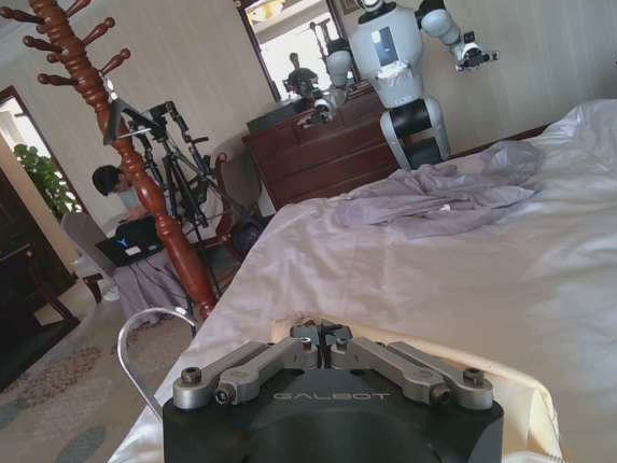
### how far away is the spot at (2, 149) from the camera in this shot
Measure in m. Return JSON.
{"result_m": 4.47}

### please estimate depth for the spot at (41, 132)
Measure in m. Return JSON.
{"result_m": 4.08}

### So how far away from us is the spot at (304, 180) in this picture (m)? Return JSON.
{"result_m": 3.25}

### Tell me which of the spot at (467, 336) and the spot at (474, 15) sits nearer to the lens. Return JSON.
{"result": "spot at (467, 336)"}

### is the spot at (187, 199) more distant from the lens than the spot at (314, 80)
Return JSON.
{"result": false}

### How far is the spot at (474, 15) away from the spot at (314, 80) (m)? Return JSON.
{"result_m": 1.22}

### Can you measure the spot at (2, 149) to the spot at (41, 132) (m)? Return JSON.
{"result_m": 0.79}

